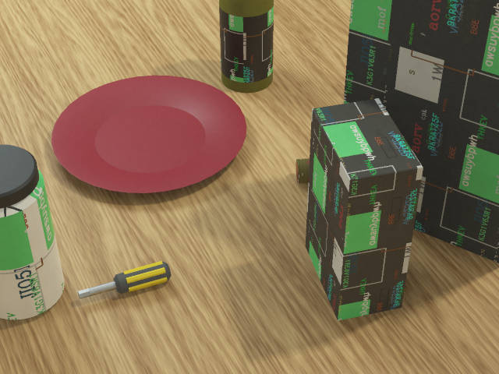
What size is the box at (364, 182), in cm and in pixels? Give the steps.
True size ≈ 19.3 cm
Edge pixels: (358, 316), (369, 99)
Apparent size = sqrt((369 - 358)^2 + (316 - 99)^2) = 217 px
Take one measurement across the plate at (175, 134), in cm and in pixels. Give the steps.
True size ≈ 21.3 cm
Edge pixels: (52, 134), (245, 134)
Apparent size = 245 - 52 = 193 px
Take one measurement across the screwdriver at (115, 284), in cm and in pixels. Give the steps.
True size ≈ 8.6 cm
Edge pixels: (78, 295), (169, 269)
Apparent size = sqrt((169 - 78)^2 + (295 - 269)^2) = 95 px
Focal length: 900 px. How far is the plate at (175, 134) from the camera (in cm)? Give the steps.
Depth = focal length * true size / apparent size = 900 * 21.3 / 193 = 99.3 cm
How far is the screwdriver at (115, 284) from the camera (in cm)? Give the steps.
Depth = focal length * true size / apparent size = 900 * 8.6 / 95 = 81.5 cm
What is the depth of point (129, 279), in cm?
82.5
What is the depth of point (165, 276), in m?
0.836
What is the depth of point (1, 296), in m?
0.786
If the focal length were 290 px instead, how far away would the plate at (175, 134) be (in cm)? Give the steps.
Depth = focal length * true size / apparent size = 290 * 21.3 / 193 = 32.0 cm
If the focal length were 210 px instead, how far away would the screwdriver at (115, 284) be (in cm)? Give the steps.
Depth = focal length * true size / apparent size = 210 * 8.6 / 95 = 19.0 cm
